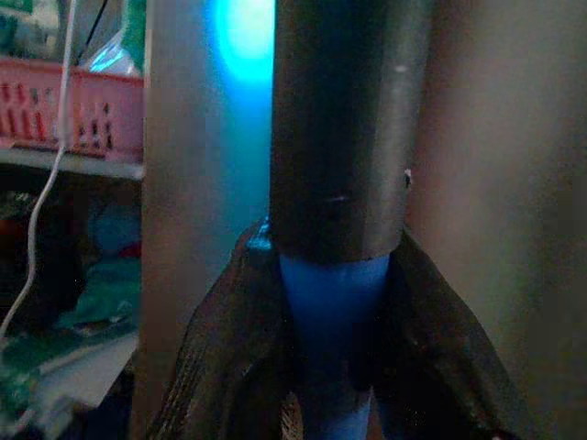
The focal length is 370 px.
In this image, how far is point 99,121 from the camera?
51.7 centimetres

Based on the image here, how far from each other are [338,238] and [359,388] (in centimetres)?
3.6

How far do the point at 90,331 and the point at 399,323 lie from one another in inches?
28.09

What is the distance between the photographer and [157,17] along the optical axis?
0.823 feet

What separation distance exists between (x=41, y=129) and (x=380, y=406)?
613mm

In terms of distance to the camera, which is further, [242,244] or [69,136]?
[69,136]

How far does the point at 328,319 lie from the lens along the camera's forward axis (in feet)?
0.213

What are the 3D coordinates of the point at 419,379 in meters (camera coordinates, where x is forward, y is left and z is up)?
(0.059, -0.021, -0.027)

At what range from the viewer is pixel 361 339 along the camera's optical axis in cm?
6.8

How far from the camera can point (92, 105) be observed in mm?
509

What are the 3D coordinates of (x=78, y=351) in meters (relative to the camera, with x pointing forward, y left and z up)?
(0.587, 0.348, -0.220)

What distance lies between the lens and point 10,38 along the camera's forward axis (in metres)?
0.593

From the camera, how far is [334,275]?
0.199 ft

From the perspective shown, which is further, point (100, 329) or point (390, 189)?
point (100, 329)

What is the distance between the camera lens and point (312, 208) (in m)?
0.058

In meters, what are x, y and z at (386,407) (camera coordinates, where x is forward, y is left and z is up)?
(0.069, -0.018, -0.037)

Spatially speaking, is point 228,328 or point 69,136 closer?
point 228,328

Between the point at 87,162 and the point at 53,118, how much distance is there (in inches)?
2.92

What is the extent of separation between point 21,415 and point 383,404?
650 mm

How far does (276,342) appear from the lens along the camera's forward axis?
0.058 metres

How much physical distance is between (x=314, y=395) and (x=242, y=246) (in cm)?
3.3
